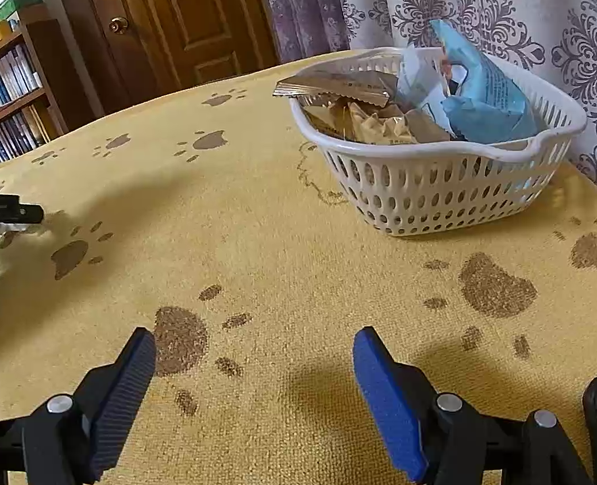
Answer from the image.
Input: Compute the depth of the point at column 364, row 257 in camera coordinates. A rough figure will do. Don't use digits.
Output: Nineteen centimetres.
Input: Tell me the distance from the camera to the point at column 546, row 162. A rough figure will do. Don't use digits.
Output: Fourteen centimetres.
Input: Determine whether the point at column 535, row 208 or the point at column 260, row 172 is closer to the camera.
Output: The point at column 535, row 208.
